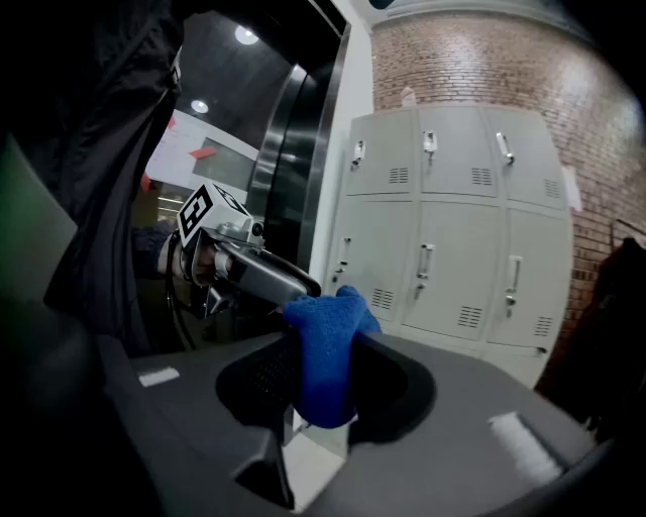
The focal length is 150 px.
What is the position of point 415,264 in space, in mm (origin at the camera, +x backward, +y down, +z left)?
(-461, 28, -303)

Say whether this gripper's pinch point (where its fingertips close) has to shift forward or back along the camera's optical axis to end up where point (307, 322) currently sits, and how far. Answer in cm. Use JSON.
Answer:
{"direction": "back", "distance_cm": 1.9}

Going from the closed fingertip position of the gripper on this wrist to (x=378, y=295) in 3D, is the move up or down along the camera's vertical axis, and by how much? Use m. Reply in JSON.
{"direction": "down", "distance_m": 0.088}

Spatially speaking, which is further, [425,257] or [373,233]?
[373,233]

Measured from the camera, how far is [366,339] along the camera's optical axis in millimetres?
76

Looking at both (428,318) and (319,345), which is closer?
(319,345)

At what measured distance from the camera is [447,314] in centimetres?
39.5

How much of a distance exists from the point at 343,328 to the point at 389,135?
743 millimetres

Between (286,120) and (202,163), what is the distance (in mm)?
376

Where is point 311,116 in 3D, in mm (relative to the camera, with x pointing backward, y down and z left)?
(-500, -573, 52)

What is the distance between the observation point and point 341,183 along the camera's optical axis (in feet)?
2.025

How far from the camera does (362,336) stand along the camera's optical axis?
0.262 ft

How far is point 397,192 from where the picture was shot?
0.499 metres

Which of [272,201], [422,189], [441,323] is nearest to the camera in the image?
[441,323]

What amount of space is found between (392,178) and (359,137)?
0.884ft

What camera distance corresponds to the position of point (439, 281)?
0.418 m

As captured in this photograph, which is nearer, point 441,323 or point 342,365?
point 342,365

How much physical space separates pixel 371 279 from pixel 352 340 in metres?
0.473

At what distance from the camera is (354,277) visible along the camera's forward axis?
1.837ft

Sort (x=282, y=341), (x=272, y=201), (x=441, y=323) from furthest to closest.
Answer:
(x=272, y=201)
(x=441, y=323)
(x=282, y=341)

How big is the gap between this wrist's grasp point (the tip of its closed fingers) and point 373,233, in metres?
0.487

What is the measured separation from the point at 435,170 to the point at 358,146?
33.5cm

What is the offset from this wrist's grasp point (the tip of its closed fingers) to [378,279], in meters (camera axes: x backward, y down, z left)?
(-0.412, 0.031, -0.198)

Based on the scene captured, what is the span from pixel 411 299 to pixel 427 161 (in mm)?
498

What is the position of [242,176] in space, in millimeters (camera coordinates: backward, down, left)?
(-482, -289, 296)

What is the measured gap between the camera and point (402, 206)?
48.9 centimetres

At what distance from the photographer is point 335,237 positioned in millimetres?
609
